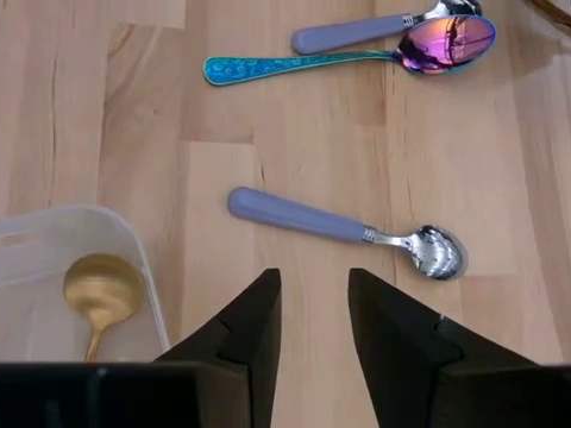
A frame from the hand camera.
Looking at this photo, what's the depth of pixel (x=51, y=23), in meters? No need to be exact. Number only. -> 0.23
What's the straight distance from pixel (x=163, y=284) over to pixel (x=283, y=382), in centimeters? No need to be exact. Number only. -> 9
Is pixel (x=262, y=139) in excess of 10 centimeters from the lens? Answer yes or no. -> yes
